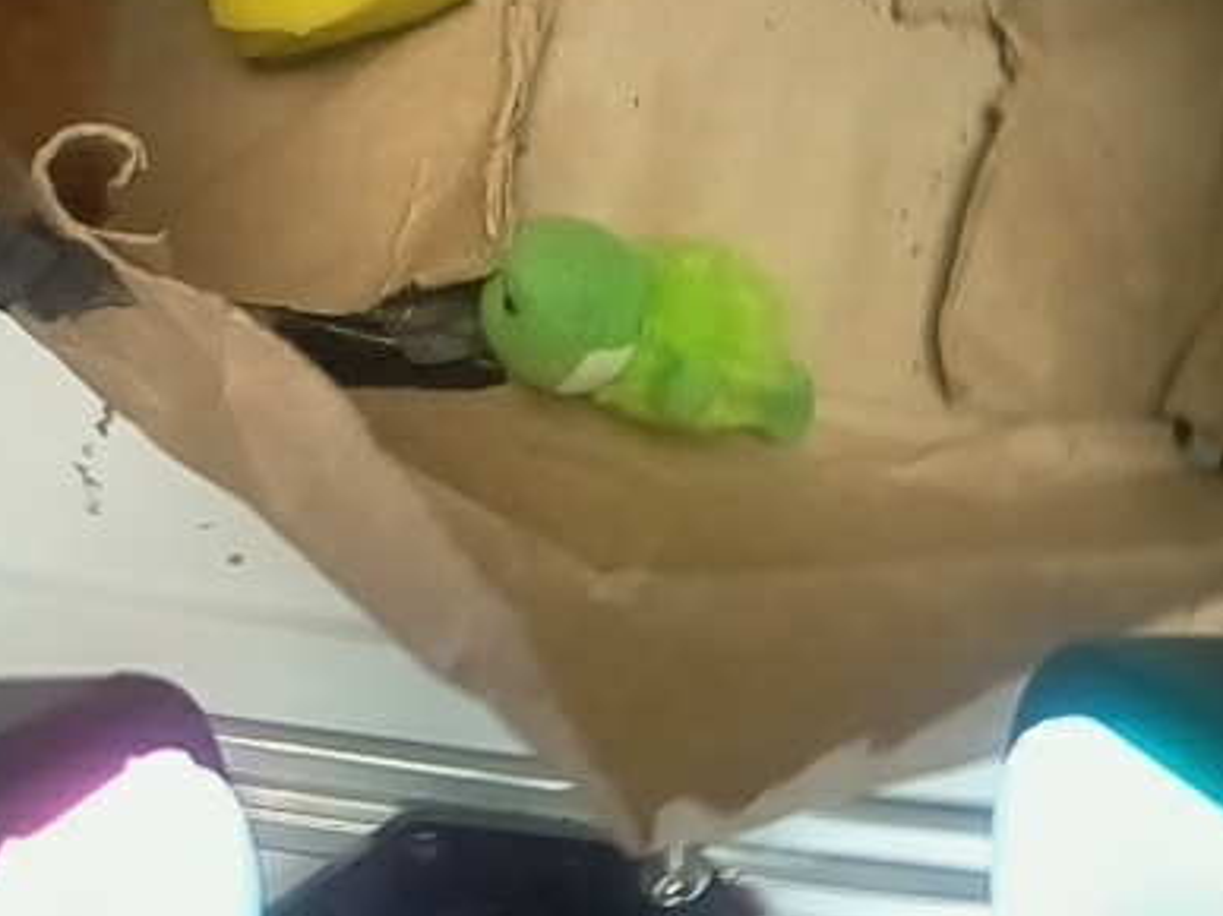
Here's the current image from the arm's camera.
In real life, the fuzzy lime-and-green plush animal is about 6.4 centimetres long.
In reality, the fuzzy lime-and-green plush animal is 3.6 centimetres wide.
